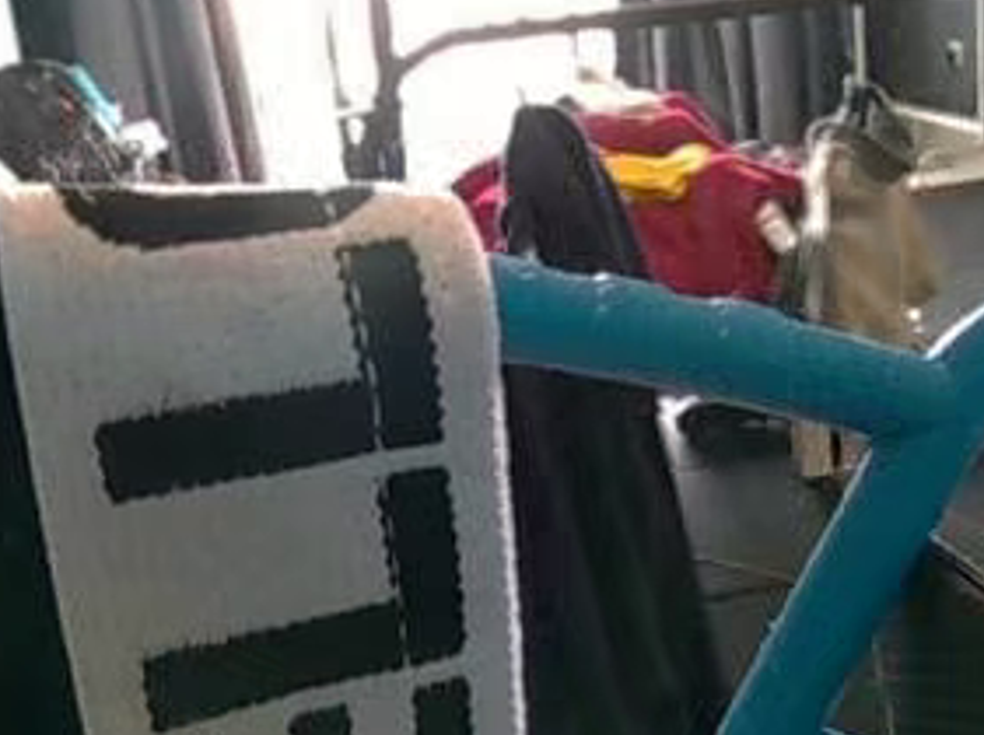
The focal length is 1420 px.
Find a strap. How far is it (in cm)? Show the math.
Location: (257, 372)
Opposite edges: (84, 722), (518, 669)
Apparent span = √((518 - 84)² + (722 - 669)²) = 437 px
Real span ≈ 2.8 cm
Depth = focal length · real span / apparent span = 1420 · 2.8 / 437 = 9.1 cm
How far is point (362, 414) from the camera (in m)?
0.089
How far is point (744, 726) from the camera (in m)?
0.115
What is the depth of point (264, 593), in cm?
9.0
